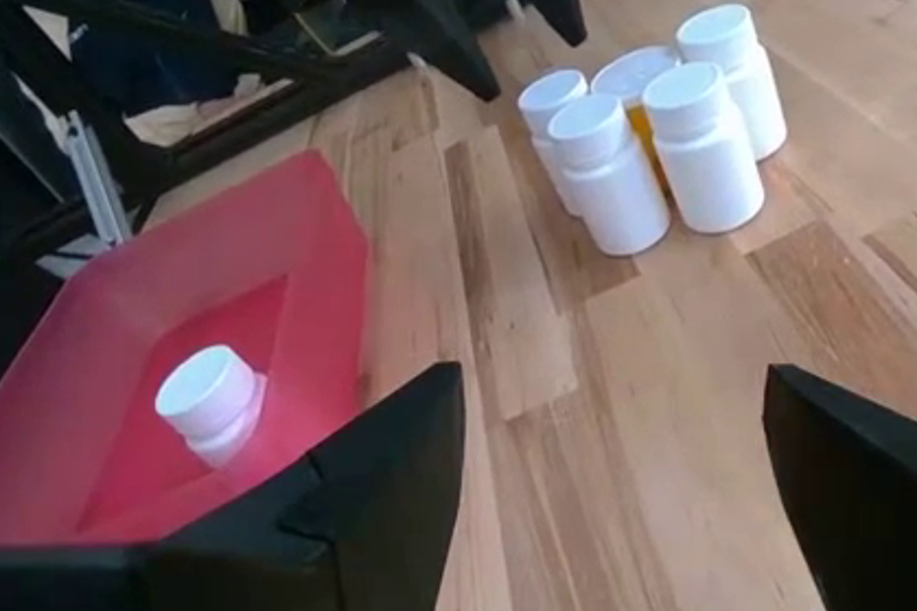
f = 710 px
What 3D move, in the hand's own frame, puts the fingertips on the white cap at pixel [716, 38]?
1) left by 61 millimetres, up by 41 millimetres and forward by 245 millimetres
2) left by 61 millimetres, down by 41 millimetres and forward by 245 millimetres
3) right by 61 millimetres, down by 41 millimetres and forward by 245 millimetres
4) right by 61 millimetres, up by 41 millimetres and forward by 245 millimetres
4)
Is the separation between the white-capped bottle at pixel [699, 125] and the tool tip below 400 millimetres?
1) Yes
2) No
1)
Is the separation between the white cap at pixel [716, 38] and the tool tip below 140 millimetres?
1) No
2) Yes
1)
